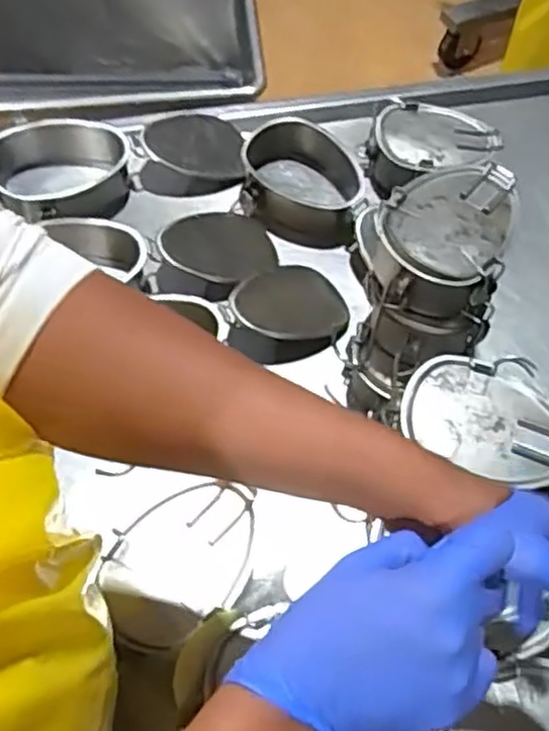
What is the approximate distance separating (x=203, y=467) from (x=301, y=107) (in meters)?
0.729

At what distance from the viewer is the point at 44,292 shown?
0.371m

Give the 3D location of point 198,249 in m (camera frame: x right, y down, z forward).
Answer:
(-0.085, -0.135, 0.847)

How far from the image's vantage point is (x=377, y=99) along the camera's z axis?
1.014m

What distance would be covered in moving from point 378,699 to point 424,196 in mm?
484

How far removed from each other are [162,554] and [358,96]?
700 millimetres

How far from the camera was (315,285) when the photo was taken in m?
0.853

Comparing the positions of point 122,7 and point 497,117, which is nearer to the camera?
point 497,117

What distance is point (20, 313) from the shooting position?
364 mm

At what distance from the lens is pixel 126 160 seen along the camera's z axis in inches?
36.41

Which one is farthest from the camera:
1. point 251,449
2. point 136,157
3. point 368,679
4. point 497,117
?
point 497,117

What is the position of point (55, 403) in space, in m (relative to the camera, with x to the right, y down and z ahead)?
(-0.107, 0.019, 0.371)

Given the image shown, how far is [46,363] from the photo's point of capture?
1.213 ft

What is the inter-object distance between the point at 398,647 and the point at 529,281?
0.672 metres

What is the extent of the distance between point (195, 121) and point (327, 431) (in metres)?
0.686

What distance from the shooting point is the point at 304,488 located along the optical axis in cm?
42.2

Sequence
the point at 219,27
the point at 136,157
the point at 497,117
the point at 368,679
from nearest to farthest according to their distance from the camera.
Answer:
the point at 368,679, the point at 136,157, the point at 497,117, the point at 219,27

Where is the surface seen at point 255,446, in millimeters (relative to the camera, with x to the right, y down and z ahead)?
(-9, 44, 395)

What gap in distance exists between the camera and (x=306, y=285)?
0.846 metres

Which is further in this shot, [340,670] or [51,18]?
[51,18]

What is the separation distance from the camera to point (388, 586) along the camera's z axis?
347 millimetres

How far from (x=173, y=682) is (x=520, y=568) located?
343 mm

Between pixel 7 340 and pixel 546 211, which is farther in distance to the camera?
pixel 546 211
